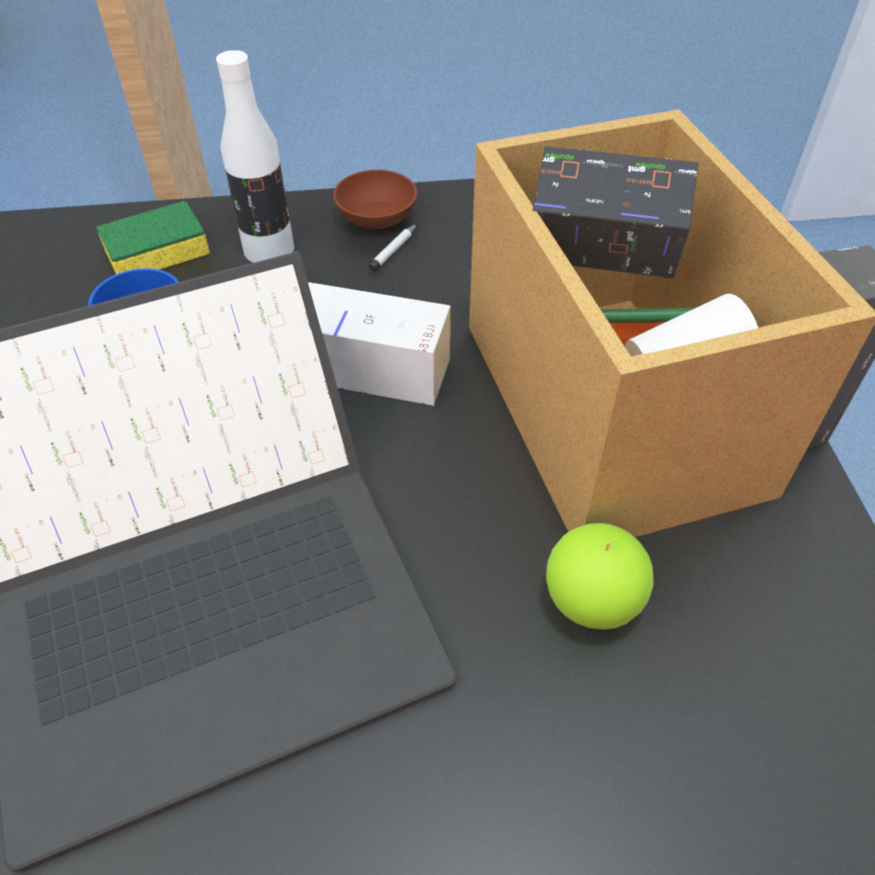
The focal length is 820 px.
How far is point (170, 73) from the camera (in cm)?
192.3
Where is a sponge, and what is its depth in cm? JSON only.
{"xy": [154, 239], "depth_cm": 94.5}
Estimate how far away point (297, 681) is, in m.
0.63
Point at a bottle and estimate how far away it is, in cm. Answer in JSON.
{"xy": [252, 165], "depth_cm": 87.1}
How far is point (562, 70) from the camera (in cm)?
283.1
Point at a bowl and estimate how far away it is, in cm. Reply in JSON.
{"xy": [375, 198], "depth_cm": 104.5}
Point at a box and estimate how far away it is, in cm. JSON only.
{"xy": [617, 209], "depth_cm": 65.5}
